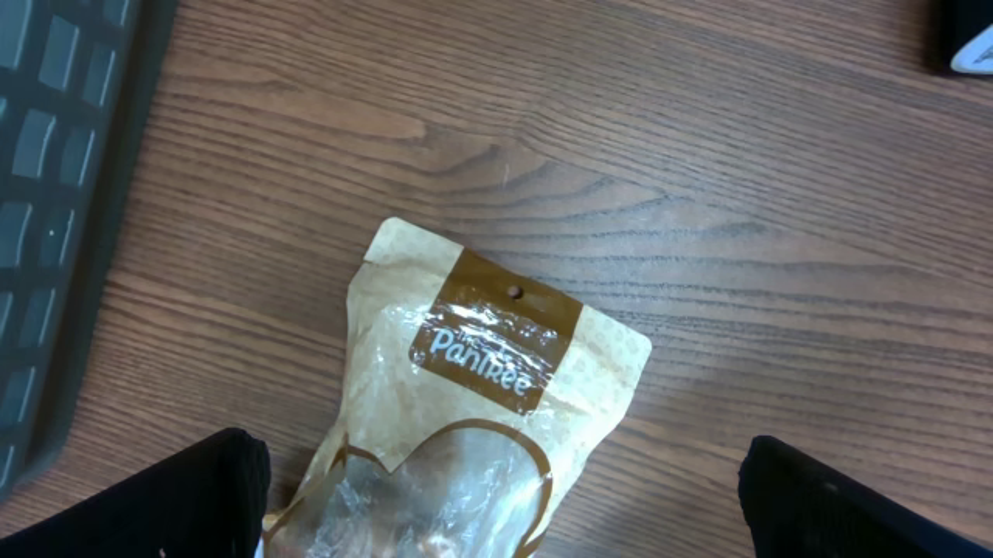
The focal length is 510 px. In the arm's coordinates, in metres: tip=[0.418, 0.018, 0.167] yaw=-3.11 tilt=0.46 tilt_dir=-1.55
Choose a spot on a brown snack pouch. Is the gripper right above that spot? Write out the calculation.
Brown snack pouch: pixel (494, 371)
Going straight down, the gripper lands at: (495, 350)
Offset right in the image: about 0.000 m
Offset up in the image: about -0.010 m
Image right, in the arm's axes = (cos(yaw), sin(yaw)) = (cos(-3.11), sin(-3.11)) = (-1.000, -0.032)
Image up, in the arm's axes = (-sin(yaw), cos(yaw)) = (0.032, -1.000)
Move = offset right * image right + offset up * image up = 0.000 * (-1.000, -0.032) + (-0.010) * (0.032, -1.000) = (0.000, 0.010) m
New position = tip + move = (0.418, 0.018) + (0.000, 0.010) = (0.418, 0.028) m
Distance to move = sqrt(0.000^2 + 0.010^2) = 0.010 m
Lined up (within 0.02 m)? 0.010 < 0.02, so yes
